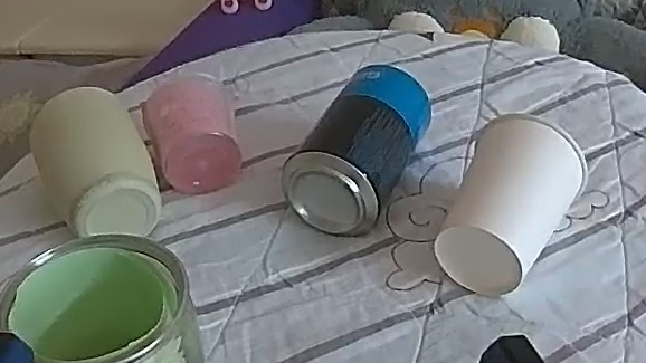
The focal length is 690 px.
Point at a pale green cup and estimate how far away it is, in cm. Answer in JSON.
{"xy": [94, 161], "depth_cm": 43.1}
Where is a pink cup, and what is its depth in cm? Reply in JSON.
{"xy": [191, 133], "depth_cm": 46.2}
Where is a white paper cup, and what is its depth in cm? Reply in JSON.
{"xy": [510, 202], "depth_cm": 34.4}
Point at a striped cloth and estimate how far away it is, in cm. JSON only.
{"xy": [602, 351], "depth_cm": 31.0}
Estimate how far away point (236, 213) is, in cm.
45.7
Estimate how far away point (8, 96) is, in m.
1.311
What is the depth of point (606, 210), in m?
0.397
